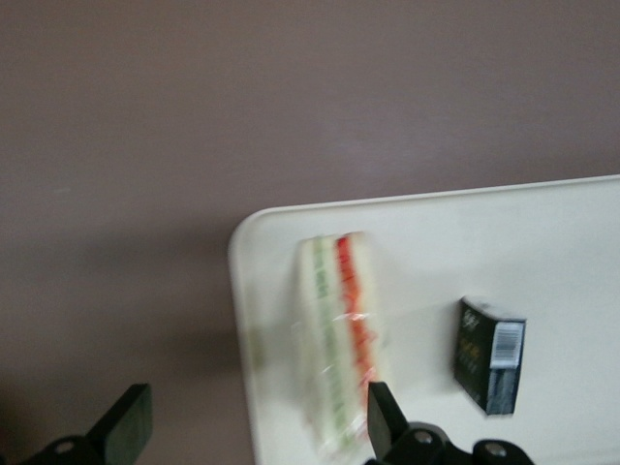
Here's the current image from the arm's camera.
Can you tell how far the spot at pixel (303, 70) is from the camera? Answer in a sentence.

I'd estimate 28.2 cm.

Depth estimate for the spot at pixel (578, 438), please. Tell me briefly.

32.5 cm or so.

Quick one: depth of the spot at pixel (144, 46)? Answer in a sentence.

I'd estimate 27.4 cm.

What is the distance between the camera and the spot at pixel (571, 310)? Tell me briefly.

Roughly 31.0 cm from the viewpoint.

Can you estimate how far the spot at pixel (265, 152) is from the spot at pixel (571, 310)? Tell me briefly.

Straight line: 28.1 cm.

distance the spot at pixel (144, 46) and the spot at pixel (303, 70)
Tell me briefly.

~11.8 cm

